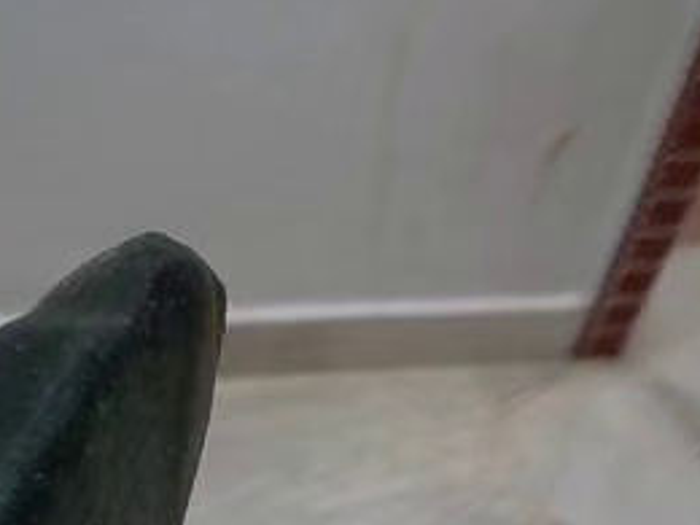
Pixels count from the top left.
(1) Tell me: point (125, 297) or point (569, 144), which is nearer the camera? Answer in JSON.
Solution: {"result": "point (125, 297)"}
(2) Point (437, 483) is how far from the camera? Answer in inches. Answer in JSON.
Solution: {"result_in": 42.6}
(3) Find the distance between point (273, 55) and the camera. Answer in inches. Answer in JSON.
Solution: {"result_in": 36.5}
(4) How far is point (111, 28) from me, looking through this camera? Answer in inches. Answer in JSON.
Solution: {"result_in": 35.0}
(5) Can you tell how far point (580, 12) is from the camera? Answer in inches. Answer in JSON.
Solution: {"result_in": 37.8}
